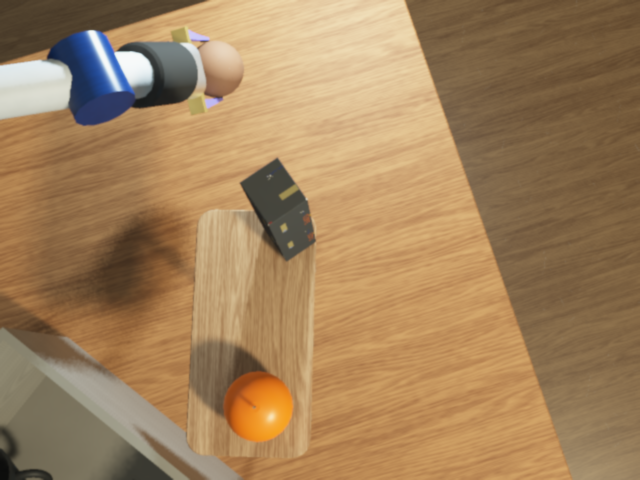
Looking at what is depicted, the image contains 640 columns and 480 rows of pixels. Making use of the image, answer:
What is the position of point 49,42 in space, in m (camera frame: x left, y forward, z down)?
(0.648, 1.987, -0.473)

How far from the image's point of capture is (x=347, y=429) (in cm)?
109.8

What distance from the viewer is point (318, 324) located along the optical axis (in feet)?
3.68

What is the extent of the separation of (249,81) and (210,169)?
0.457 ft

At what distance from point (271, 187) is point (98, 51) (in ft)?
0.76

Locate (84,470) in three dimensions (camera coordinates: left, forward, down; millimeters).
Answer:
(311, 1096, 304)

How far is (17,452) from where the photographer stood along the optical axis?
1.10 meters

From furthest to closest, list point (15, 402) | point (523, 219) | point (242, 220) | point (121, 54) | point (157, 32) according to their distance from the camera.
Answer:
point (523, 219) > point (157, 32) > point (15, 402) > point (242, 220) > point (121, 54)

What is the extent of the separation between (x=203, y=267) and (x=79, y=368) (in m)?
0.24

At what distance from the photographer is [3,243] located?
3.786 feet

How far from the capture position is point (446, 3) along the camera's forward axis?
1974mm

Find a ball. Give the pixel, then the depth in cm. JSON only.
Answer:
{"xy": [220, 68], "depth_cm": 96.5}

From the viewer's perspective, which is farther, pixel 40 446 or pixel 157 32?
pixel 157 32

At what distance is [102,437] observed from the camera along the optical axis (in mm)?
1103

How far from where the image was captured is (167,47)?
86.3 centimetres

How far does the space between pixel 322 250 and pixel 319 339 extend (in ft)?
0.40

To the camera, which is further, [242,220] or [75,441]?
[75,441]

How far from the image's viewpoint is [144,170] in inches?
45.89
